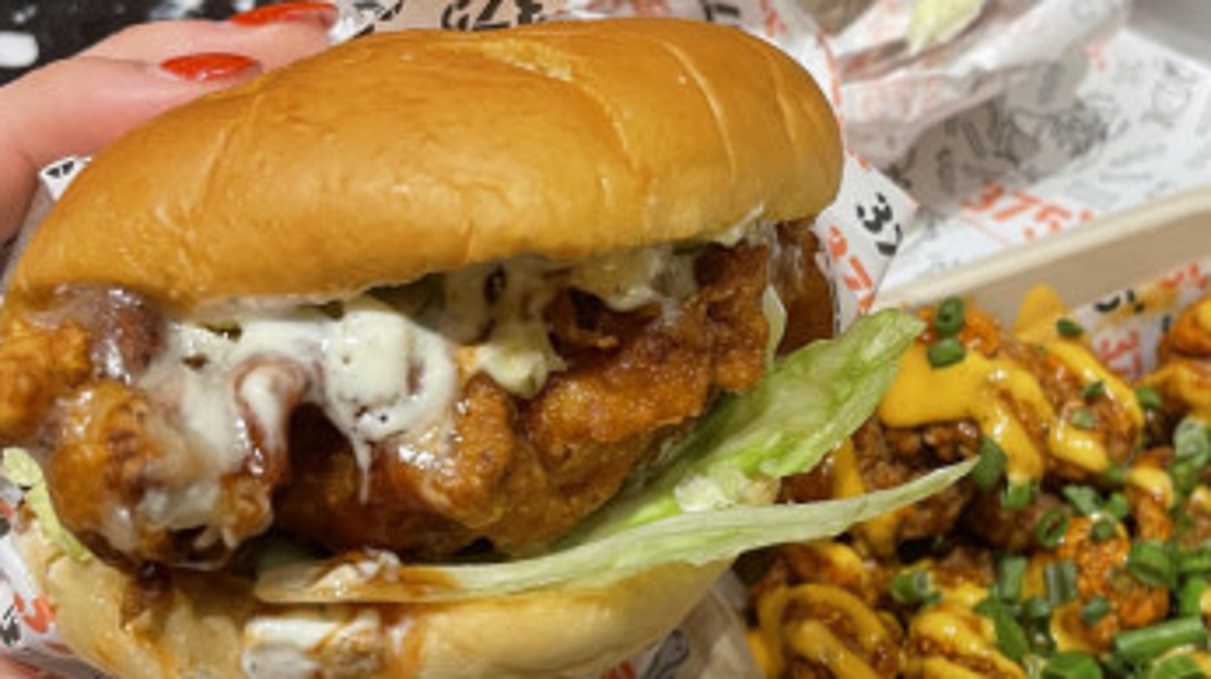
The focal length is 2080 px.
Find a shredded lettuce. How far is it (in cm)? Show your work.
Pixel: (684, 488)
Edges: (264, 600), (915, 334)
Apparent span = √((915 − 264)² + (600 − 334)²) = 703 px
Physical span ≈ 9.5 cm
Depth = focal length × physical span ÷ apparent span = 2080 × 9.5 ÷ 703 = 28.1 cm
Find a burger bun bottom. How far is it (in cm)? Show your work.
Pixel: (348, 642)
Edges: (61, 635), (670, 628)
Apparent span = √((670 − 61)² + (635 − 628)²) = 609 px
Physical span ≈ 7.5 cm
Depth = focal length × physical span ÷ apparent span = 2080 × 7.5 ÷ 609 = 25.6 cm
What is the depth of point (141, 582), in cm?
25.6
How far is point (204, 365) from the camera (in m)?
0.24
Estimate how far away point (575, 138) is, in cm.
24.4
